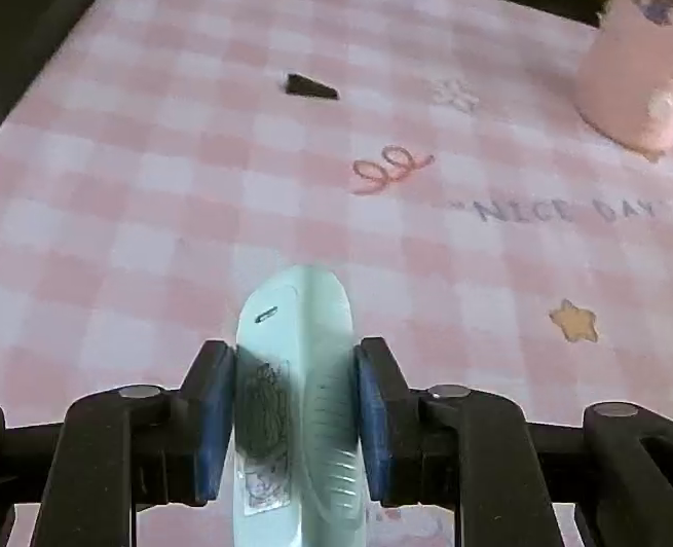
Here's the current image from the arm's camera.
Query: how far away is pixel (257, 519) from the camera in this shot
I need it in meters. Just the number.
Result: 0.126
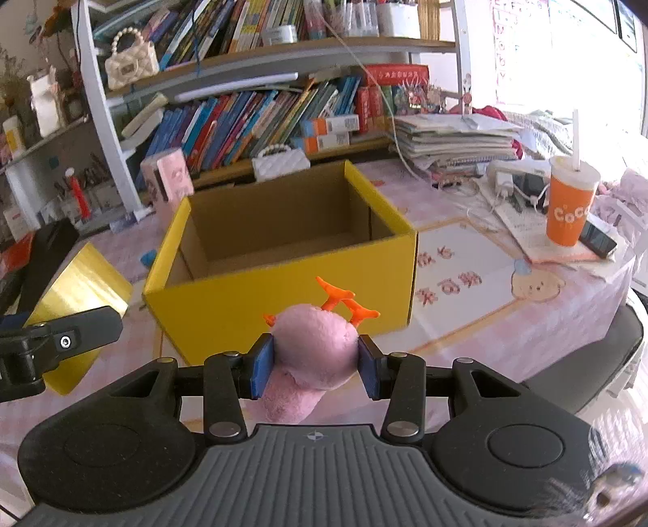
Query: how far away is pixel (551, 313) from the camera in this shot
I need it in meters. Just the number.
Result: 0.287
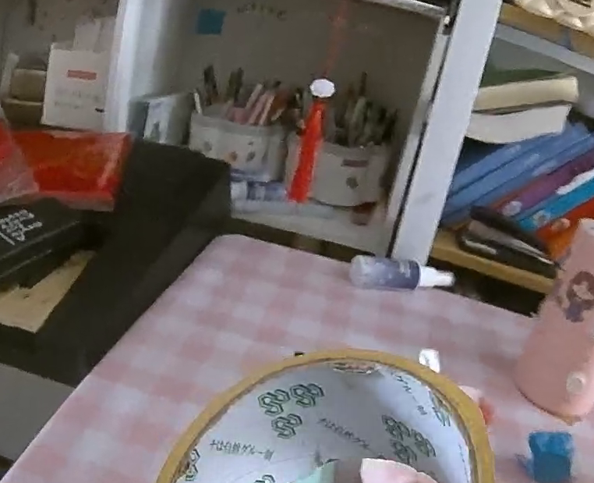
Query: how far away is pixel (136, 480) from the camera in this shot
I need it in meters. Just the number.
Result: 0.324
